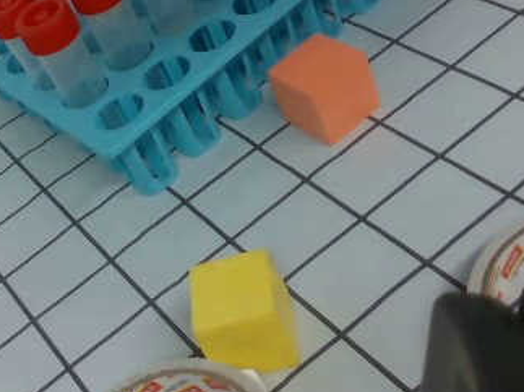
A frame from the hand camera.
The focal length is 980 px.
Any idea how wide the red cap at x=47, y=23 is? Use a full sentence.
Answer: The estimated width of the red cap at x=47, y=23 is 2.9 cm.
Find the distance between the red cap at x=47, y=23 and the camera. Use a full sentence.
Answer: From the lens, the red cap at x=47, y=23 is about 48.1 cm away.
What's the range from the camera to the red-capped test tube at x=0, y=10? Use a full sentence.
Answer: From the viewpoint of this photo, the red-capped test tube at x=0, y=10 is 51.8 cm away.
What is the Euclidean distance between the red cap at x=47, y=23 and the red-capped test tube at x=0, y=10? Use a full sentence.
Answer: distance from the red cap at x=47, y=23 to the red-capped test tube at x=0, y=10 is roughly 4.7 cm
